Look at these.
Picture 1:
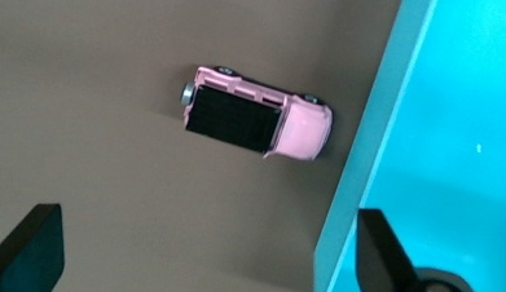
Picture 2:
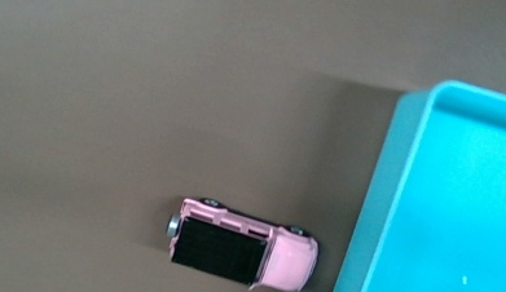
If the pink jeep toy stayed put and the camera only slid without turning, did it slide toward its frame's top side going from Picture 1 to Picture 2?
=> Yes.
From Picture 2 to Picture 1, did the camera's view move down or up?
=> Down.
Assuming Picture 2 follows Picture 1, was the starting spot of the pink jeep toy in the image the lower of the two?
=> No.
